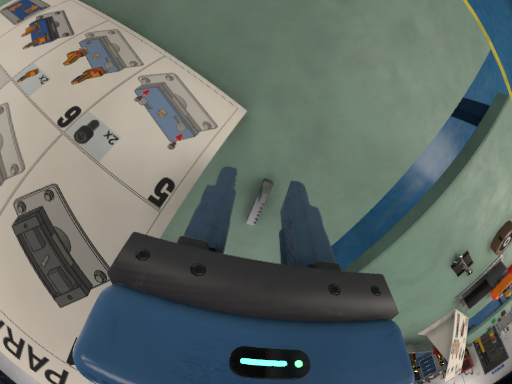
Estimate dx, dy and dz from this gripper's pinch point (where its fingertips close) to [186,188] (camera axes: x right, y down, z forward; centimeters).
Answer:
(-5.5, -0.2, 0.2)

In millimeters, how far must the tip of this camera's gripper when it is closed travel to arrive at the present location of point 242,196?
125

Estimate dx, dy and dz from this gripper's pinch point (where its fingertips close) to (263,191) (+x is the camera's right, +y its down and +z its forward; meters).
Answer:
(0.006, 0.000, 0.088)

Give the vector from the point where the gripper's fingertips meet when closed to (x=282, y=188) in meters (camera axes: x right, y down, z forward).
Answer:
(0.030, -0.004, 0.115)

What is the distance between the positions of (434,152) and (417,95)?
4.238 feet

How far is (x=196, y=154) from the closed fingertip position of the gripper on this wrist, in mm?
61

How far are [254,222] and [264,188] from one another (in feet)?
0.199

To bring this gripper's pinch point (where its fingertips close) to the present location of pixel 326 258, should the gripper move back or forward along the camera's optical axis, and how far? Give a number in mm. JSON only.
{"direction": "back", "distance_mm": 66}

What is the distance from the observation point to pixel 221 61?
0.641ft

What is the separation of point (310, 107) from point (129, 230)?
0.206m

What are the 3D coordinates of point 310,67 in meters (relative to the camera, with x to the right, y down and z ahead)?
(0.057, -0.130, 0.194)

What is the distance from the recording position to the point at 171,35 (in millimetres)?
179

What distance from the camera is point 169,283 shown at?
0.052m

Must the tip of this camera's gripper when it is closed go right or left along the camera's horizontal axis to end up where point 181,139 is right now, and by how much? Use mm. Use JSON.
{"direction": "left", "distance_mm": 64}

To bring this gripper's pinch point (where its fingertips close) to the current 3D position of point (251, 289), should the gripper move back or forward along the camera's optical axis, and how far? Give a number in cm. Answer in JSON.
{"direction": "back", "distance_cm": 9.7}

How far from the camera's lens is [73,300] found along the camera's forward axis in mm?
87

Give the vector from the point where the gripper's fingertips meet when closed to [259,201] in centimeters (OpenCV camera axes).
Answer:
(0.1, 1.1, 9.1)

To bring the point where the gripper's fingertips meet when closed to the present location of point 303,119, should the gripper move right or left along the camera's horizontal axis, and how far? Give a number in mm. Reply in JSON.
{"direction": "right", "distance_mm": 49}

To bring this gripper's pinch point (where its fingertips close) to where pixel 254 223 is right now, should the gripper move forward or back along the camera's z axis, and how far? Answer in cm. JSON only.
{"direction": "forward", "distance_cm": 13.2}

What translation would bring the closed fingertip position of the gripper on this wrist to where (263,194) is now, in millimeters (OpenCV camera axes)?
(5, 3, 86)
